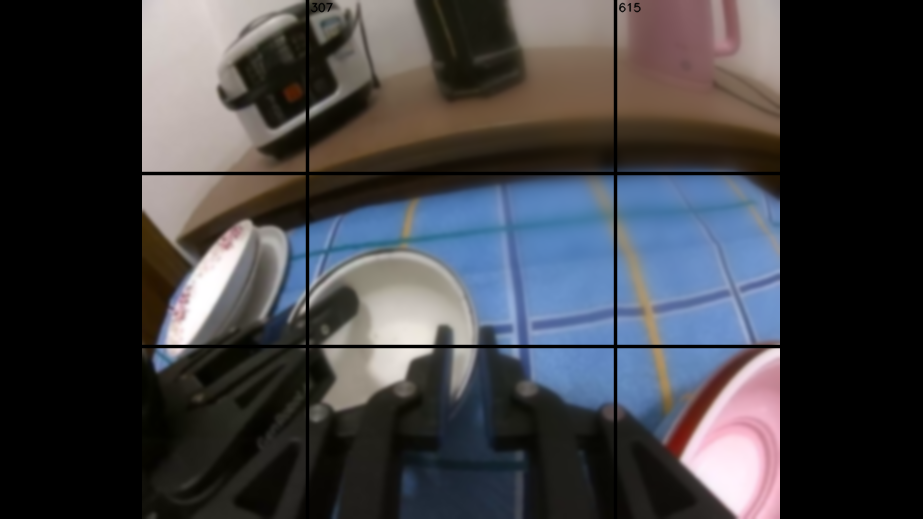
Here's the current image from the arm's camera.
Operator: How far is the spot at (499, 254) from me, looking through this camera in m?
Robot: 0.190
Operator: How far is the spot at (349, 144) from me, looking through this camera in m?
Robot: 0.279
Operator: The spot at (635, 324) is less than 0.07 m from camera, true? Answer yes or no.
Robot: no
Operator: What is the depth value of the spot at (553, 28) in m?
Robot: 0.412
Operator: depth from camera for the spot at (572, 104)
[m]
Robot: 0.227
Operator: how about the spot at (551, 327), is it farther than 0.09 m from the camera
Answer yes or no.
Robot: yes
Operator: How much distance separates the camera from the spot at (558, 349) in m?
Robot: 0.143
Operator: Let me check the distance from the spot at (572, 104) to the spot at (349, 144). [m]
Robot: 0.237
